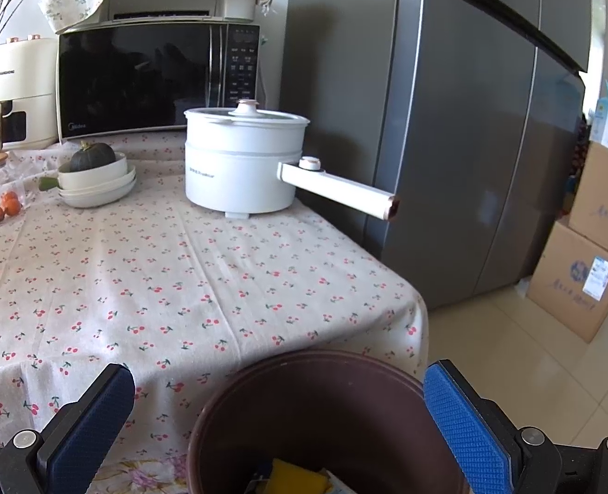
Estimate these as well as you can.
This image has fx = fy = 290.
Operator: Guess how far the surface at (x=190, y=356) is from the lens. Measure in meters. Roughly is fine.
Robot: Roughly 0.28 meters
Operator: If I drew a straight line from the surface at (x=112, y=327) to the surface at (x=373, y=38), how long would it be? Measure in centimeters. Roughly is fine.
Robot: Roughly 69 centimeters
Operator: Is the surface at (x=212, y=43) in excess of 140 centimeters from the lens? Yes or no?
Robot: No
